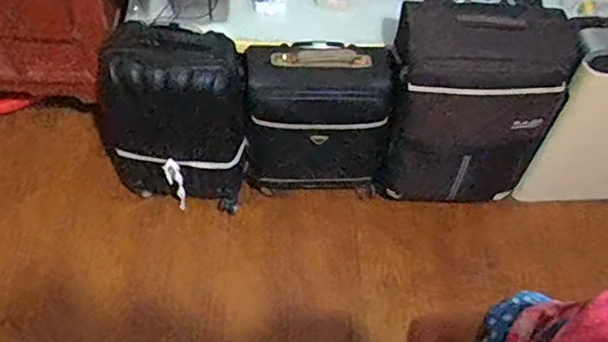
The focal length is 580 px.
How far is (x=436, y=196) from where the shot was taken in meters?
1.899

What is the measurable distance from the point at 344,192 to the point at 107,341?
84.2 cm

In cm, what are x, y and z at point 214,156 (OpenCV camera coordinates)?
(-27.7, -4.6, 179.9)

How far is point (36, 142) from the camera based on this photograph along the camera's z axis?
6.641ft

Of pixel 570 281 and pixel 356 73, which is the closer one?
pixel 356 73

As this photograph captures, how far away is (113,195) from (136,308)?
487mm

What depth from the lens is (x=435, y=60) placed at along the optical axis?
1.504m

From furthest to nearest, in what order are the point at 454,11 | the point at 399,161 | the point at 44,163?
the point at 44,163 → the point at 399,161 → the point at 454,11

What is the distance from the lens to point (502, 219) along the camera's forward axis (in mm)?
1888

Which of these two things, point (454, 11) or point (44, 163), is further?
point (44, 163)

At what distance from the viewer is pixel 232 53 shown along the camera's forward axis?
1.595 metres

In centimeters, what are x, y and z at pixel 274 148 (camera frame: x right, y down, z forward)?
(-9.1, -6.7, 175.5)

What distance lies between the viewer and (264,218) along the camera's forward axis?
1.843m

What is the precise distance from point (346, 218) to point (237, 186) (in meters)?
0.370

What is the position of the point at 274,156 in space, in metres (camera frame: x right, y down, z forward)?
(-0.090, -0.046, 1.777)

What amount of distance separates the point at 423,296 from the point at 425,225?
227 millimetres

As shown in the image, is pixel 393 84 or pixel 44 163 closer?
pixel 393 84

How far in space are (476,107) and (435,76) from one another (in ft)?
0.453

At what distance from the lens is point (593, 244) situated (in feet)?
6.136

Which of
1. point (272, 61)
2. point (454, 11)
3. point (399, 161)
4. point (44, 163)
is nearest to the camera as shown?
point (454, 11)

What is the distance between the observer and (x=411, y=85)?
1.480 meters

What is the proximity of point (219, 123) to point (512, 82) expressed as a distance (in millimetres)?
822

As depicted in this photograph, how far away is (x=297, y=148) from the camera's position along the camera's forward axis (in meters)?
1.771
